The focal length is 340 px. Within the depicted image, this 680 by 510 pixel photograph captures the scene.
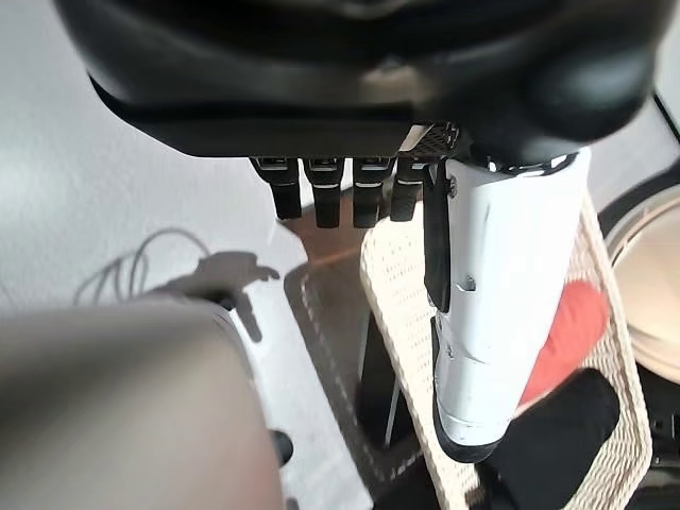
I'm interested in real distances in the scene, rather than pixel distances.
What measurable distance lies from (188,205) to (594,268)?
0.614 meters

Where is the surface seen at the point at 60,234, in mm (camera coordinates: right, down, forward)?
(-422, -23, 502)

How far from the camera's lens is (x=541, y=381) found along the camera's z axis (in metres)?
0.363

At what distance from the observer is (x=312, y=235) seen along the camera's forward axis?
65.1 cm

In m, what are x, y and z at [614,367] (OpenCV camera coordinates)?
(0.339, 0.149, 0.437)

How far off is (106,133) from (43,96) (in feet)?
0.326

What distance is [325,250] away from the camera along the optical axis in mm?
657

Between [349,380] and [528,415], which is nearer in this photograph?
[528,415]

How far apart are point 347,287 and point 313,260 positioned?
0.277 feet

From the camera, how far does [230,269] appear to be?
22.98 inches

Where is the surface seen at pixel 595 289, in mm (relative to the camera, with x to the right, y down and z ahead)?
(322, 51, 448)

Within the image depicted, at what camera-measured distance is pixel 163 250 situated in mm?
550

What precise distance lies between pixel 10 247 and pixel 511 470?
698mm

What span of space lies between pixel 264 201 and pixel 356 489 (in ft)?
1.835

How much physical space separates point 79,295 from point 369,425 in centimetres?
53.2

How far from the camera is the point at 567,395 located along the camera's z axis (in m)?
0.411

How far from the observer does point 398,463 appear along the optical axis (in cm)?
67.2

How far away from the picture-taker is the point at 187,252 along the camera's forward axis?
0.564 meters

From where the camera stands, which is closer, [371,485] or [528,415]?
[528,415]

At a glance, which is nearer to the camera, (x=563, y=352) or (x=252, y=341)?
(x=563, y=352)

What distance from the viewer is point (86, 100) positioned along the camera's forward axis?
0.548 metres
